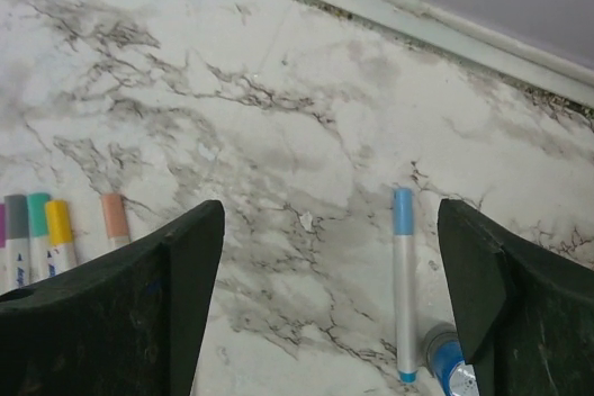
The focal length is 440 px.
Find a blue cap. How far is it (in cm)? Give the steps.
Location: (402, 195)
Endpoints: (402, 188), (404, 234)
Apparent size = √((404 − 402)² + (234 − 188)²) = 46 px
Actual size ≈ 3.1 cm
Distance from the camera = focal length × actual size ÷ apparent size = 440 × 3.1 ÷ 46 = 29.7 cm
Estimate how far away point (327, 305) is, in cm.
29.4
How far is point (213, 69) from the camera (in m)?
0.322
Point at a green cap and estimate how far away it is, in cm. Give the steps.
Location: (37, 200)
Endpoints: (38, 192), (38, 235)
Apparent size = 235 − 192 = 43 px
Actual size ≈ 2.9 cm
Distance from the camera = focal length × actual size ÷ apparent size = 440 × 2.9 ÷ 43 = 29.7 cm
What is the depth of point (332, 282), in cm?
29.6
